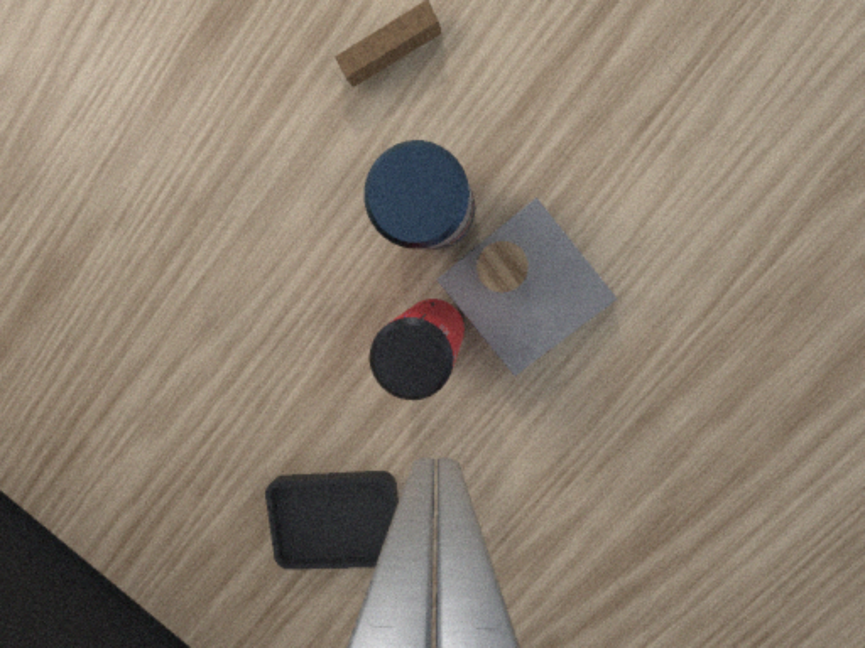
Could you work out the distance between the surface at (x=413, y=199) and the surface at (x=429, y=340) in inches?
3 in
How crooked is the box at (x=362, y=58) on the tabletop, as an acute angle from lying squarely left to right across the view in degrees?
28 deg
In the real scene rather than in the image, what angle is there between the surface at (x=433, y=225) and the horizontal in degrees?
1 deg
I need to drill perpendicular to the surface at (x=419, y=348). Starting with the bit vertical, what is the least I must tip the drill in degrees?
0 deg
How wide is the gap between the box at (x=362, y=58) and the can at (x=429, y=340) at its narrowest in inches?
7 in
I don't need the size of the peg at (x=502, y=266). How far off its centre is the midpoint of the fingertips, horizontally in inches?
2 in
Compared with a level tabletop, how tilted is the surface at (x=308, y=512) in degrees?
0 deg
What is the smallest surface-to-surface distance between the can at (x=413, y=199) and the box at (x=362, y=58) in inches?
3 in
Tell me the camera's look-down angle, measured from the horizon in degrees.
80 deg
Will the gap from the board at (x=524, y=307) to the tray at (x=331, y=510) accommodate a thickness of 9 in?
nope
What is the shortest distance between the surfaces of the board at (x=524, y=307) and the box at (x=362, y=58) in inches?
6 in
